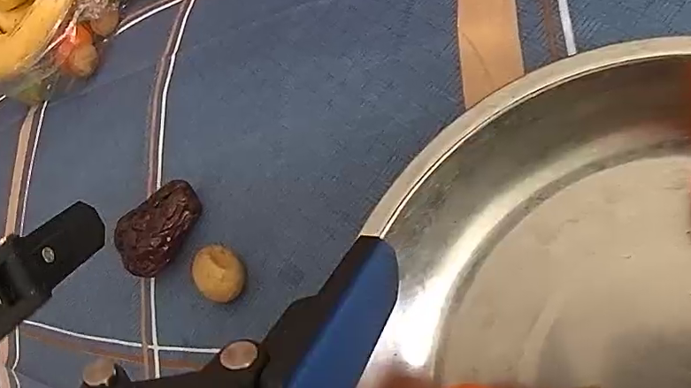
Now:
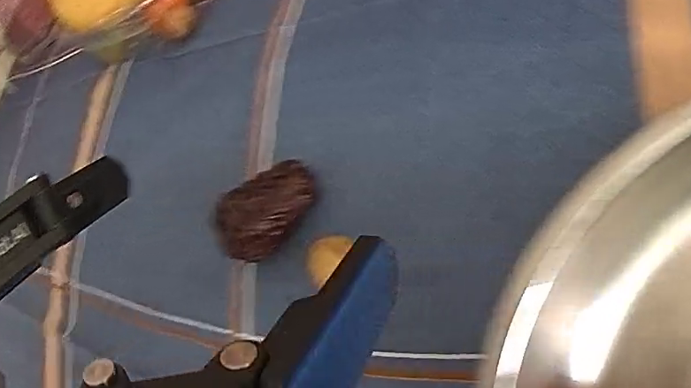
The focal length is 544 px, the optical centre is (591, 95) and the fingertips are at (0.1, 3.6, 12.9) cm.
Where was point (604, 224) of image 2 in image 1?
[419, 216]
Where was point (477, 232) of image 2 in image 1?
[324, 233]
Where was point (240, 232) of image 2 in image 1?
[136, 250]
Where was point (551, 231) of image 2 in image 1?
[374, 226]
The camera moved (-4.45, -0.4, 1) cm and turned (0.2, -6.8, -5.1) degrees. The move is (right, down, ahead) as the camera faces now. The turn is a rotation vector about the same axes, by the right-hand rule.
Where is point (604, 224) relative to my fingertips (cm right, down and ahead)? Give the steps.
Same point in image 1: (419, 216)
Lens distortion: too large to triangulate
Depth: about 16.9 cm
Right of the camera = (x - centre x) * depth / focal length = (604 - 591) * 16.9 / 544 = 0.4 cm
Down from the camera = (y - centre y) * depth / focal length = (224 - 95) * 16.9 / 544 = 4.0 cm
Offset = (right, down, depth) - fingertips = (0.4, 4.0, 16.9) - (0.1, 3.6, 12.9) = (0.3, 0.4, 4.0) cm
Would closing now pinch that exact spot? no
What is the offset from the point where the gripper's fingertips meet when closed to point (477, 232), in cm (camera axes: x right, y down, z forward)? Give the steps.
Same point in image 1: (324, 233)
Lens distortion: too large to triangulate
Depth: about 19.8 cm
Right of the camera: about -4.3 cm
Down from the camera: about 5.2 cm
Offset = (right, down, depth) - fingertips = (-4.3, 5.2, 19.8) - (0.1, 3.6, 12.9) = (-4.4, 1.6, 6.9) cm
Would closing now pinch that exact spot? no
